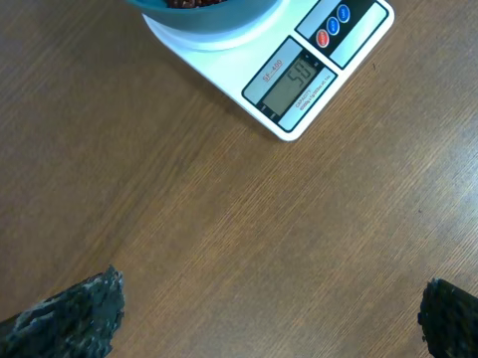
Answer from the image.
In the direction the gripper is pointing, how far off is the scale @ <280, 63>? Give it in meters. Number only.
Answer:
0.228
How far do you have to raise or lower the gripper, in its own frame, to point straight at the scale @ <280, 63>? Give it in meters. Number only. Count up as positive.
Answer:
0.039
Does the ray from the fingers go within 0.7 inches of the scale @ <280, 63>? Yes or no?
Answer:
no
